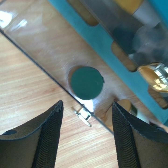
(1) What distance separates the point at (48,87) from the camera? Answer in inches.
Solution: around 9.6 in
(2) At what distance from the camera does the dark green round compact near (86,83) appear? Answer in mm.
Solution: around 257 mm
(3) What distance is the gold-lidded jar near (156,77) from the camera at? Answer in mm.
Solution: around 145 mm
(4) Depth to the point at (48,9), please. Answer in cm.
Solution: around 23.6 cm
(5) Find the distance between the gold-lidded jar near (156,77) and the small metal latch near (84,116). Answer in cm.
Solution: around 14.6 cm
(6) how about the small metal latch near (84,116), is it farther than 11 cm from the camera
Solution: yep
